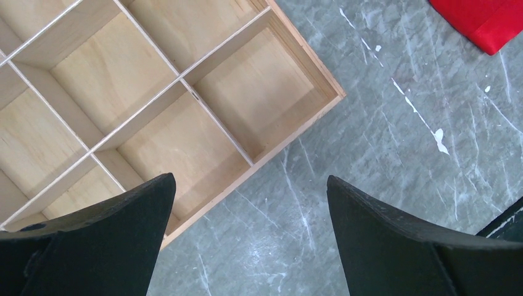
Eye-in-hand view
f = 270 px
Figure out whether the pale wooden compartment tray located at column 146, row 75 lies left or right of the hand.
The pale wooden compartment tray located at column 146, row 75? left.

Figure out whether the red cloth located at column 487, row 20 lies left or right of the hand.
The red cloth located at column 487, row 20? right.

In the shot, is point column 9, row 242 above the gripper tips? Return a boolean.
False.

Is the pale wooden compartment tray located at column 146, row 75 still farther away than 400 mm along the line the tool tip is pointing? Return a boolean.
False

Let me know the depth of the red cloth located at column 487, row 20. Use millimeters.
289 mm, roughly.

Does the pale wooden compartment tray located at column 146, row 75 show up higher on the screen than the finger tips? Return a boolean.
True.

